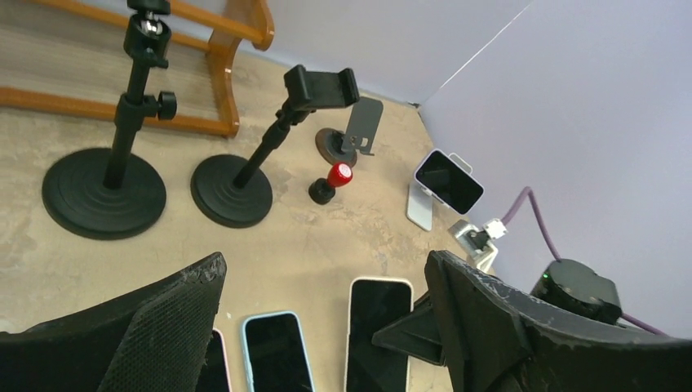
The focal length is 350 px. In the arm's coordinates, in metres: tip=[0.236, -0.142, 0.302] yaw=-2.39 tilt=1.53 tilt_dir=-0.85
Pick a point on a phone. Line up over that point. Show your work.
Phone: pixel (275, 353)
Spot straight below the gripper: (165, 383)
Error right in the picture ≈ 0.104 m
Error up in the picture ≈ 0.044 m
Picture right, in the arm's axes = (cos(yaw), sin(yaw)) = (cos(-2.39), sin(-2.39)) = (-0.731, -0.683)
Picture up, in the arm's axes = (-sin(yaw), cos(yaw)) = (0.683, -0.731)
Move = error right * picture right + error up * picture up = 0.104 * (-0.731, -0.683) + 0.044 * (0.683, -0.731) = (-0.046, -0.103) m
Target = tip + move = (0.236, -0.142) + (-0.046, -0.103) = (0.190, -0.245) m
Length of the move = sqrt((-0.046)^2 + (-0.103)^2) = 0.113 m
Lined up to begin with (within 0.02 m)? 0.113 >= 0.02, so no
